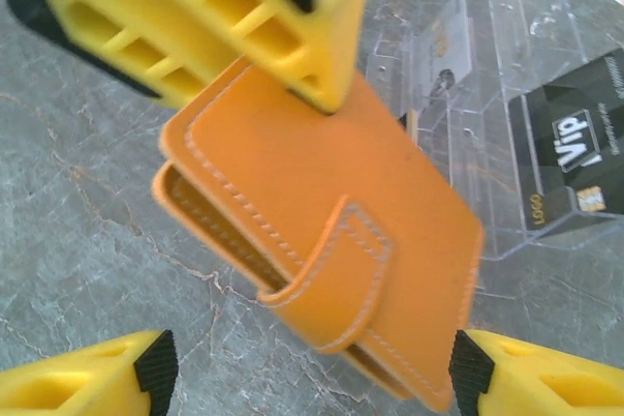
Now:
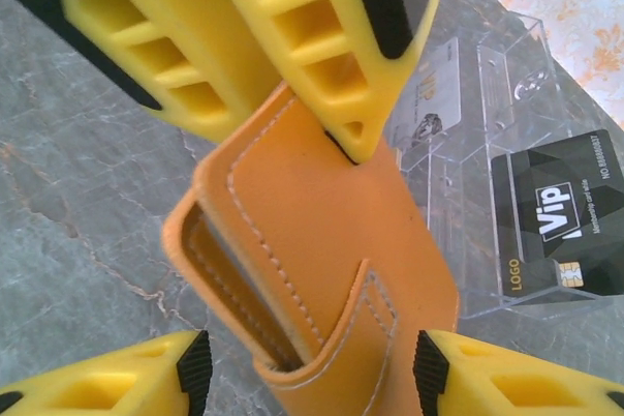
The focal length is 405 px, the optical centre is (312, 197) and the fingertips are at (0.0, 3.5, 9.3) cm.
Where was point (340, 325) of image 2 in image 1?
[317, 249]
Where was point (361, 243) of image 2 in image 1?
[339, 181]
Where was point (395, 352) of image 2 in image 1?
[389, 276]
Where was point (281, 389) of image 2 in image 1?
[275, 307]
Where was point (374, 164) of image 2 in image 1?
[353, 113]
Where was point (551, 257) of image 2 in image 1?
[568, 185]
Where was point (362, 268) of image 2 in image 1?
[340, 203]
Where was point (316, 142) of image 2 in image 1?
[279, 99]
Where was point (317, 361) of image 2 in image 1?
[297, 279]
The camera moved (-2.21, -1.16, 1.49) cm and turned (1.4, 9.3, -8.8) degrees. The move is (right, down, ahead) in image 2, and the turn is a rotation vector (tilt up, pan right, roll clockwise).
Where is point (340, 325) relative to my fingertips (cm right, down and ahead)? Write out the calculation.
In image 1: (317, 249)
Lens distortion: small
Corrected for the turn = (317, 249) rotated by (-1.4, -9.3, 8.8) degrees = (242, 255)
Parallax in x = 242 − 340 = -98 px
Pixels from centre = 242 − 312 = -70 px
Depth = (focal length × move right − pixels from centre × move ahead) / parallax = (405 × (-2.21) − (-70) × 1.49) / (-98) = (-895.05 − (-104.3)) / (-98) = -790.75 / (-98) = 8.1 cm
Right of the camera = (x − centre x) × depth / focal length = (340 − 312) × 8.1 / 405 = 0.6 cm
Down from the camera = (y − centre y) × depth / focal length = (325 − 197) × 8.1 / 405 = 2.6 cm
Offset = (right, down, depth) − fingertips = (0.6, 2.6, 8.1) − (0.0, 3.5, 9.3) = (0.6, -0.9, -1.2) cm
Would closing now pinch that exact spot? maybe
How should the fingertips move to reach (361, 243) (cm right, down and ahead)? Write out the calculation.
In image 1: (339, 181)
Lens distortion: small
Corrected for the turn = (339, 181) rotated by (-1.4, -9.3, 8.8) degrees = (275, 190)
Parallax in x = 275 − 361 = -86 px
Pixels from centre = 275 − 312 = -37 px
Depth = (focal length × move right − pixels from centre × move ahead) / parallax = (405 × (-2.21) − (-37) × 1.49) / (-86) = (-895.05 − (-55.13)) / (-86) = -839.92 / (-86) = 9.8 cm
Right of the camera = (x − centre x) × depth / focal length = (361 − 312) × 9.8 / 405 = 1.2 cm
Down from the camera = (y − centre y) × depth / focal length = (243 − 197) × 9.8 / 405 = 1.1 cm
Offset = (right, down, depth) − fingertips = (1.2, 1.1, 9.8) − (0.0, 3.5, 9.3) = (1.2, -2.4, 0.5) cm
Would closing now pinch that exact spot? no
